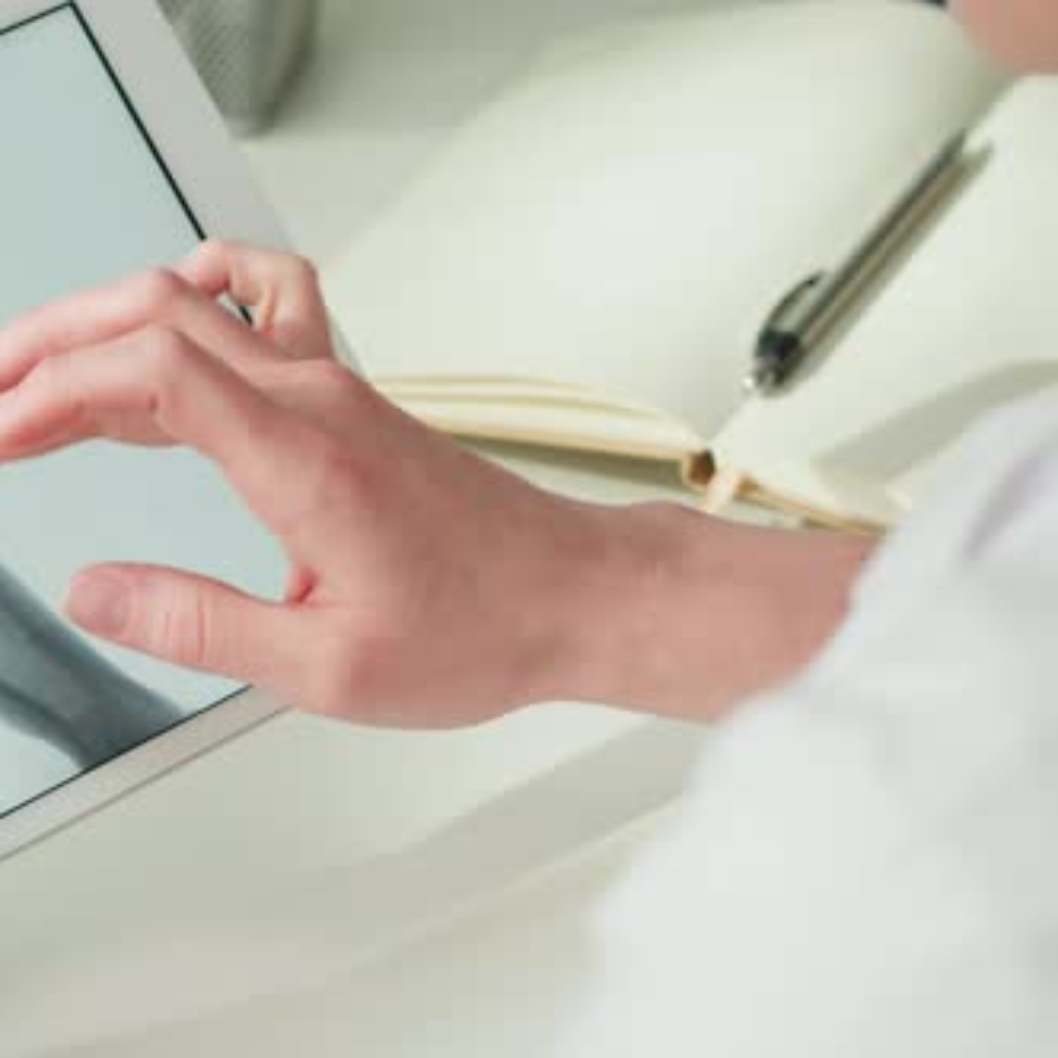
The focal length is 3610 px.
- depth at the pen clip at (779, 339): 47.8 inches.
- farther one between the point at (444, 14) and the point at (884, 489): The point at (444, 14).
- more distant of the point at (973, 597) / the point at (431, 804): The point at (431, 804).
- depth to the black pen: 48.7 inches.
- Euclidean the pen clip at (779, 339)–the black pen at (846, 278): 1.6 inches.
